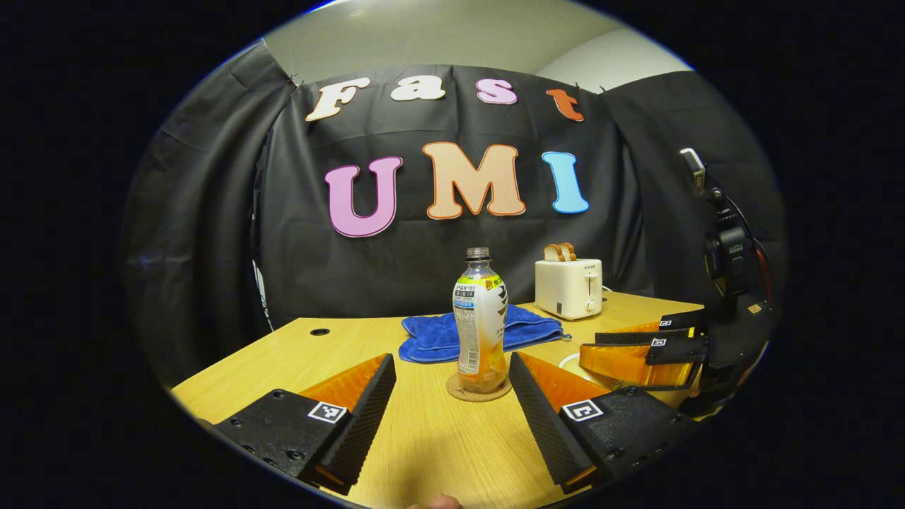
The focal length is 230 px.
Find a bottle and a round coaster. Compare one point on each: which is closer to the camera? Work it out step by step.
Bottle: pixel (479, 292), depth: about 22.4 cm
Round coaster: pixel (454, 386), depth: about 27.2 cm
Depths: 22.4 < 27.2
Answer: bottle
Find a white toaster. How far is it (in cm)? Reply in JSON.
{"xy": [567, 280], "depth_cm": 52.0}
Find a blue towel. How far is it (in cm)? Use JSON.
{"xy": [432, 343], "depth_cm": 39.7}
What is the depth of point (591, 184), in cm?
84.2
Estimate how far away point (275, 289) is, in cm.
58.8
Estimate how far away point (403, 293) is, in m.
0.720
